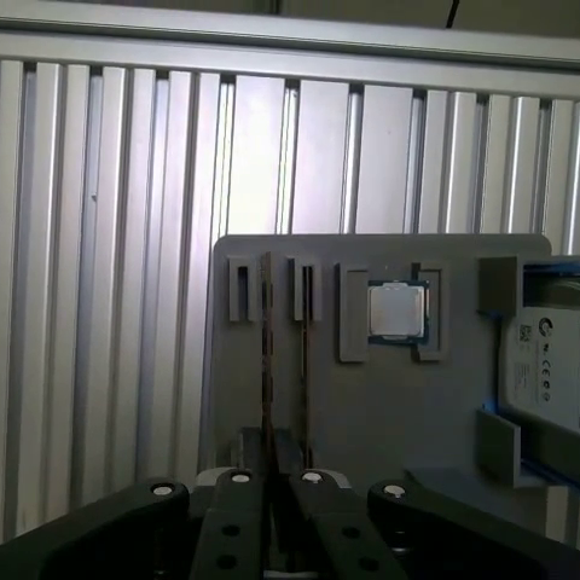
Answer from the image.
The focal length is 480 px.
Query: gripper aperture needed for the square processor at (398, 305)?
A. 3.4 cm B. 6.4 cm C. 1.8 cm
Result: A
